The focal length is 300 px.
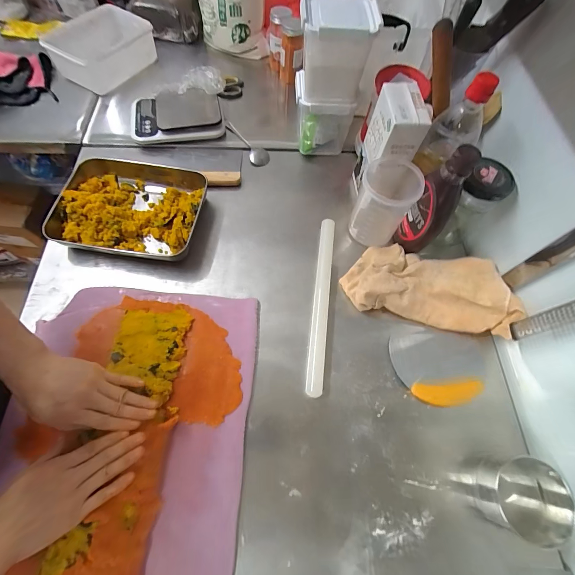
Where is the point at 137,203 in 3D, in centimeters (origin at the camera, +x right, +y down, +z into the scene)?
(-30.8, -17.2, 61.0)

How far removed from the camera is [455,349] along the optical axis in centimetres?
64.5

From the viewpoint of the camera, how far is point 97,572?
337mm

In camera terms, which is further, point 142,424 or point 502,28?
point 502,28

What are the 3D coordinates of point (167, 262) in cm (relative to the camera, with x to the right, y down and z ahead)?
(-22.5, -4.8, 55.8)

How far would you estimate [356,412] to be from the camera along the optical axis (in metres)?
0.454

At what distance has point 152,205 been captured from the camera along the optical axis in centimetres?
60.4

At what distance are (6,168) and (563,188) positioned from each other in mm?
1598

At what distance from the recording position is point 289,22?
67.9 cm

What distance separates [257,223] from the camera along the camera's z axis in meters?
0.603

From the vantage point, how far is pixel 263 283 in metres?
0.543

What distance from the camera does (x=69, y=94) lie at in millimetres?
726

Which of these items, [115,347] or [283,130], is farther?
[283,130]

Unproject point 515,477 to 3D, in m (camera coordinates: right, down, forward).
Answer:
(0.338, 0.282, 0.442)

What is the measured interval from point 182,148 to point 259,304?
1.373 ft

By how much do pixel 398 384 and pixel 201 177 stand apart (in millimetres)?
526

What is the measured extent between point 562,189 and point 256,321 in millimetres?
771

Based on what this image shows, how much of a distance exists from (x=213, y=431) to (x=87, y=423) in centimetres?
16.0

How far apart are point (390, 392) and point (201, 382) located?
0.296 metres

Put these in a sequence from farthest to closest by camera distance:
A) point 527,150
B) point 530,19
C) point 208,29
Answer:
point 208,29 > point 527,150 > point 530,19

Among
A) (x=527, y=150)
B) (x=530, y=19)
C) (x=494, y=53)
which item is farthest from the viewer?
(x=527, y=150)

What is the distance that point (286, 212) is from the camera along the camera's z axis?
0.607m
